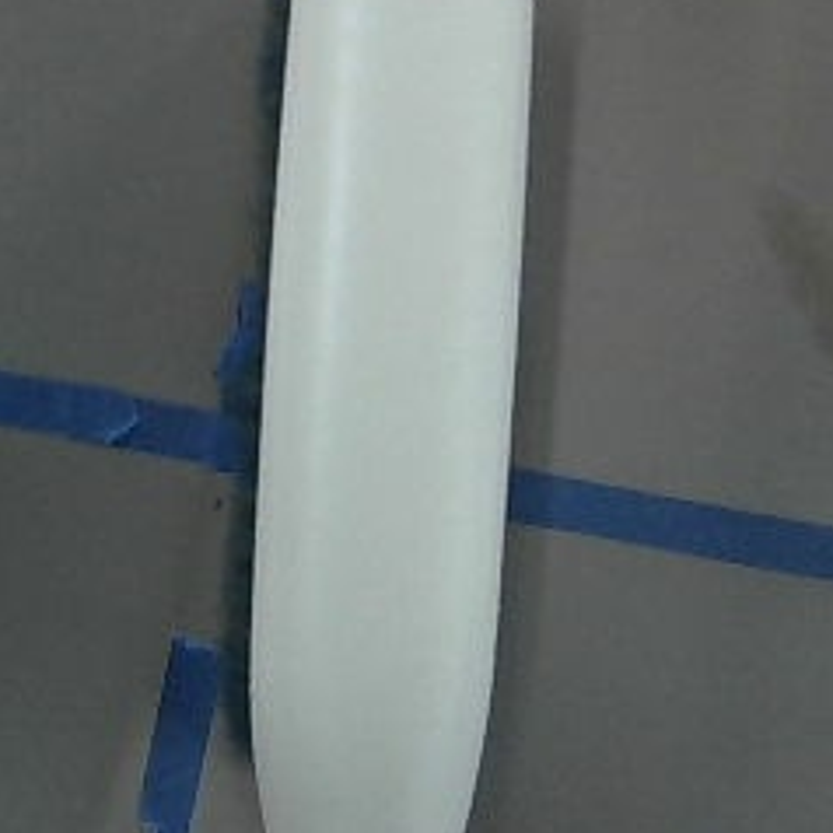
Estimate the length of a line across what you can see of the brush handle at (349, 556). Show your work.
True size ≈ 3.7 cm
Endpoints: (257, 551), (498, 565)
Apparent size = sqrt((498 - 257)^2 + (565 - 551)^2) = 241 px
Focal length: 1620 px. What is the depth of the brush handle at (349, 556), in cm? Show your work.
Distance from the camera = focal length * true size / apparent size = 1620 * 3.7 / 241 = 24.9 cm
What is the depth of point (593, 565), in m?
0.301
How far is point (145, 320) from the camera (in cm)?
29.4
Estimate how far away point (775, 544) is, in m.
0.304
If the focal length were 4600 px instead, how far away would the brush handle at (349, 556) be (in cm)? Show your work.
Distance from the camera = focal length * true size / apparent size = 4600 * 3.7 / 241 = 70.6 cm
